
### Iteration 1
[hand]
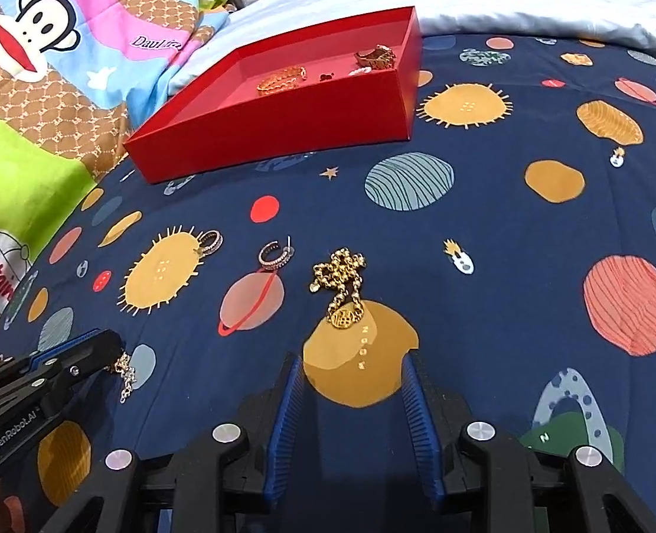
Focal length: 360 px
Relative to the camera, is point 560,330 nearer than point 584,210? Yes
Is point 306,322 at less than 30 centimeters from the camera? Yes

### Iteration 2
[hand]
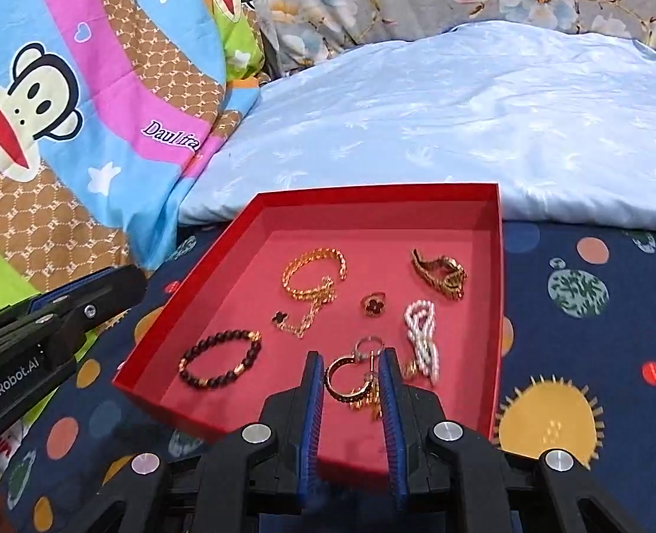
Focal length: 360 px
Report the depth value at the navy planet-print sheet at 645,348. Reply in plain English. Approximately 17.2 centimeters.
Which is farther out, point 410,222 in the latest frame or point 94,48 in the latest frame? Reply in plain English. I'd go with point 94,48 in the latest frame.
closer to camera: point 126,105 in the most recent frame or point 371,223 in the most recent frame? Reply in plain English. Pretty sure it's point 371,223 in the most recent frame.
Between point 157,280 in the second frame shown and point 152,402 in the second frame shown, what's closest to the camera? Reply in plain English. Should be point 152,402 in the second frame shown.
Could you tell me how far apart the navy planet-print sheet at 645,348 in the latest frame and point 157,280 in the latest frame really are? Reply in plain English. Roughly 47.8 centimeters in a straight line.
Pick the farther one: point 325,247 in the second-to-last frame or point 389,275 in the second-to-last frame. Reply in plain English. Point 325,247 in the second-to-last frame, I'd say.
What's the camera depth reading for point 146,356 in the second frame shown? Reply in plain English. Estimated at 24.7 centimeters.
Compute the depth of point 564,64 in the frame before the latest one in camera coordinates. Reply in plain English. Depth: 25.3 centimeters.
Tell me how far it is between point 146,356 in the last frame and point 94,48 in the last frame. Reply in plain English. Straight line: 55.5 centimeters.
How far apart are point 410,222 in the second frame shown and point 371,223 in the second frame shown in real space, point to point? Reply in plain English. Somewhere around 3.8 centimeters.
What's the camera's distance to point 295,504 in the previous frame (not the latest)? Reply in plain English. 10.7 centimeters.
